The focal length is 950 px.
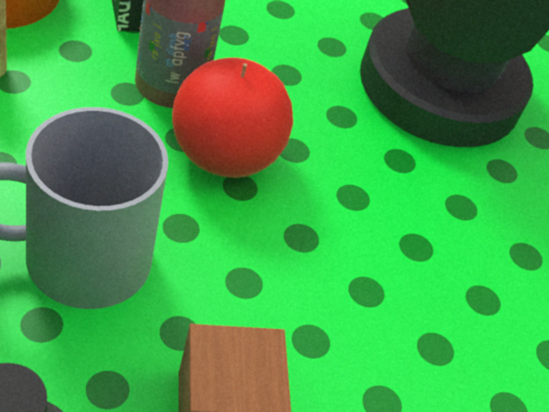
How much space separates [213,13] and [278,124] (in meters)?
0.091

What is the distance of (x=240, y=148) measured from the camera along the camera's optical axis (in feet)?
2.024

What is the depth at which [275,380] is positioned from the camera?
0.506 meters

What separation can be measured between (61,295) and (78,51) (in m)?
0.231

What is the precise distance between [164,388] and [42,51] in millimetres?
296

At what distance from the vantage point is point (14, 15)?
0.713m

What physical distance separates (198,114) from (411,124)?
0.187 metres

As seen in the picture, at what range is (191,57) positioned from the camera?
66.5 cm

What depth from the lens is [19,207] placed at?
0.613m

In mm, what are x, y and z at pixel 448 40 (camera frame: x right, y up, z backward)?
(123, 117, -673)

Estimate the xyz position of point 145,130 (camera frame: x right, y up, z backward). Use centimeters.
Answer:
(-7.5, 4.4, -55.1)

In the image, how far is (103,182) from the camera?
599mm

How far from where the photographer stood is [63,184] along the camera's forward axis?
59.0cm

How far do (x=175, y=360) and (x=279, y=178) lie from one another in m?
0.170

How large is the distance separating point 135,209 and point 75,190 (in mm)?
99

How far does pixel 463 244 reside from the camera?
0.669m

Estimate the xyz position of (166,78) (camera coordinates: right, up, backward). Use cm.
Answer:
(-7.7, 9.1, -67.8)

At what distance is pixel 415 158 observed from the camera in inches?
28.20
